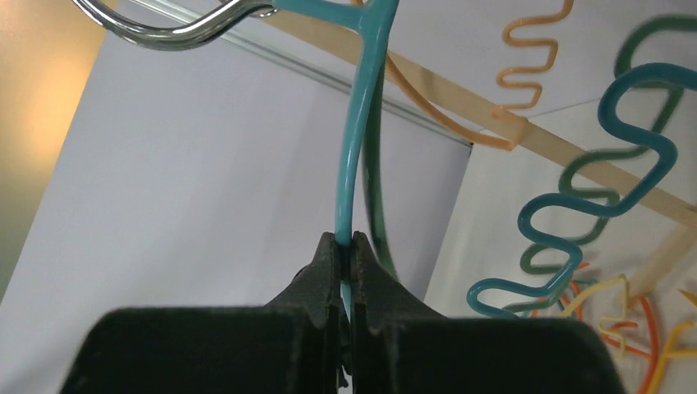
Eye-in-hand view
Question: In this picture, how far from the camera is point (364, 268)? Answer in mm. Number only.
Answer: 102

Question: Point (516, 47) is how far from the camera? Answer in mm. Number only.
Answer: 555

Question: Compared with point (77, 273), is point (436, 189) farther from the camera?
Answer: Yes

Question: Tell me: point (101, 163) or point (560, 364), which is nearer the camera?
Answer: point (560, 364)

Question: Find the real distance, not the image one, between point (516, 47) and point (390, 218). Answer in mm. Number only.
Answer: 555

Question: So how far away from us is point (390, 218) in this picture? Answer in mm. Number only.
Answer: 998

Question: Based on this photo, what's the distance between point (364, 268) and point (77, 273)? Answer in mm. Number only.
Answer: 970

